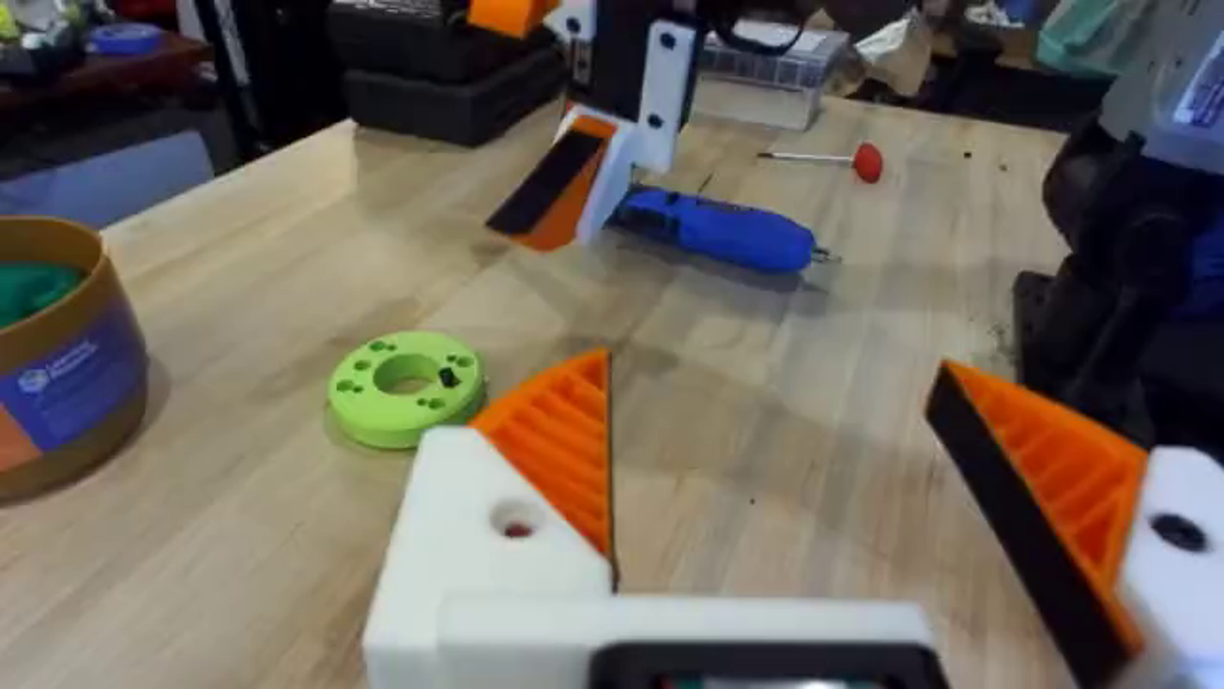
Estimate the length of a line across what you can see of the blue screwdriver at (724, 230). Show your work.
Actual size ≈ 4.2 cm
Edges: (717, 260), (731, 206)
Size in pixels = √((731 − 717)² + (260 − 206)²) = 56 px
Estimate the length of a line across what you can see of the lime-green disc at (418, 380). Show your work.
Actual size ≈ 8.7 cm
Edges: (337, 420), (475, 353)
Size in pixels = √((475 − 337)² + (420 − 353)²) = 153 px
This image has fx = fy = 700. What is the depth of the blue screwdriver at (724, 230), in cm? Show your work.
Distance = focal length × actual size / size in pixels = 700 × 4.2 / 56 = 52.5 cm
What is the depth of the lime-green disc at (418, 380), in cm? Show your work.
Distance = focal length × actual size / size in pixels = 700 × 8.7 / 153 = 39.8 cm
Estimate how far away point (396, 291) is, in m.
0.52
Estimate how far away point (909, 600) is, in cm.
32.3
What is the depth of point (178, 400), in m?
0.41
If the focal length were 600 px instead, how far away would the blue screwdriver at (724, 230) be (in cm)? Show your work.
Distance = focal length × actual size / size in pixels = 600 × 4.2 / 56 = 45.0 cm
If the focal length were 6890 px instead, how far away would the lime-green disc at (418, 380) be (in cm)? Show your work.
Distance = focal length × actual size / size in pixels = 6890 × 8.7 / 153 = 391.8 cm
